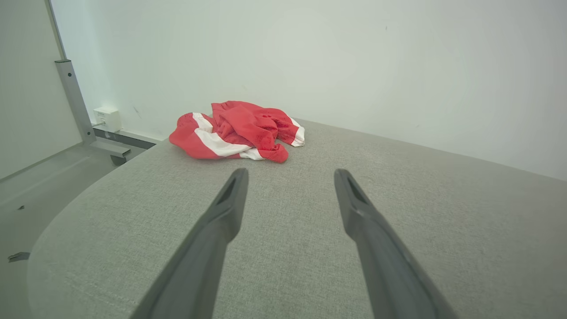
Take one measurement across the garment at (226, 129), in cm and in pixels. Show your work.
Physical size ≈ 21.8 cm
Endpoints: (176, 127), (303, 134)
Size in pixels = sqrt((303 - 176)^2 + (134 - 127)^2) = 127 px
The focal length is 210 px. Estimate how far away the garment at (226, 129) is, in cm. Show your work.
Depth = focal length * physical size / size in pixels = 210 * 21.8 / 127 = 36.0 cm
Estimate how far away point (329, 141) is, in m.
0.42
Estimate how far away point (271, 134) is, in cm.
33.3
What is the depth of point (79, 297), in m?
0.17
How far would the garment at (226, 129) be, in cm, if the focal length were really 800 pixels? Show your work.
Depth = focal length * physical size / size in pixels = 800 * 21.8 / 127 = 137.3 cm
